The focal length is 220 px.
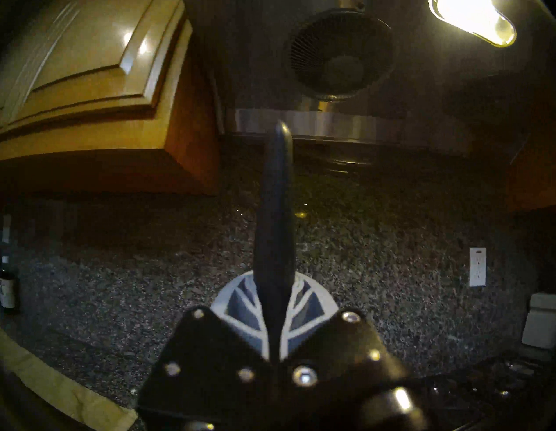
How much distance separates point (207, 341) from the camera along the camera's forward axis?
2.56 inches

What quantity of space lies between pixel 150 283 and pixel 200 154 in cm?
35.8

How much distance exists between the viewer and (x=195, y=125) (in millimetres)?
384

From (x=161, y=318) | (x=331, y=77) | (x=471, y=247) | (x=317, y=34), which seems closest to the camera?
(x=317, y=34)

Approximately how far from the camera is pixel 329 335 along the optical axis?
0.222 ft

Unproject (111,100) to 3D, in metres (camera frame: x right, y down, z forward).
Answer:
(-0.246, -0.170, 0.267)

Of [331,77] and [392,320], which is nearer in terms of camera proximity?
[331,77]

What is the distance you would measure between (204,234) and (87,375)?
443 millimetres

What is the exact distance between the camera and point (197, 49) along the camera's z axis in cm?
33.6

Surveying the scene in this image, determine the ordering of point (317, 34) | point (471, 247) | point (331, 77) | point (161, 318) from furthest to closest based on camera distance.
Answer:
point (471, 247), point (161, 318), point (331, 77), point (317, 34)

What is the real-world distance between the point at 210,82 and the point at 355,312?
0.49m

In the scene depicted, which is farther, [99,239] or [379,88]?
[99,239]

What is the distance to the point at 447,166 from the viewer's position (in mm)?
565

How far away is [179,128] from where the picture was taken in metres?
0.32

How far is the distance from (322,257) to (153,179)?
42.7cm

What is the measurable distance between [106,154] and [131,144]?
62 millimetres

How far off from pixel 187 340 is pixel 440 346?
2.363 ft

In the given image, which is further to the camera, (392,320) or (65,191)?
(65,191)

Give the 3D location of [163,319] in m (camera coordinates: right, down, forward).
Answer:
(-0.290, 0.266, 0.504)

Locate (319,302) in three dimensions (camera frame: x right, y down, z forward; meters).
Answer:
(0.017, 0.037, 0.089)

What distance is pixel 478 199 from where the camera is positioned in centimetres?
55.9

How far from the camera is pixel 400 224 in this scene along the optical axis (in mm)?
547

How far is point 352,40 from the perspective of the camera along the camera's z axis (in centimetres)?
30.6
